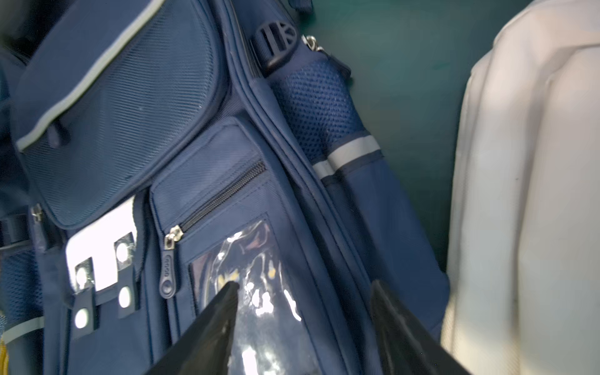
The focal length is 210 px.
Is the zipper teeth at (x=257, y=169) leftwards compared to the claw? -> yes
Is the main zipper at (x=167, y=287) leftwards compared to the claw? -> yes
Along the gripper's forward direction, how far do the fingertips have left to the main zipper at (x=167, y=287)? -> approximately 1.4 in
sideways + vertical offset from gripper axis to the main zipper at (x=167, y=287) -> 3.7 in to the left, 1.4 in down
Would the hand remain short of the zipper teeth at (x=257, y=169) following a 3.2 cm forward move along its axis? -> yes
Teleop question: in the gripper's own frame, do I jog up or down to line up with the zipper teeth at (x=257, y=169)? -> up
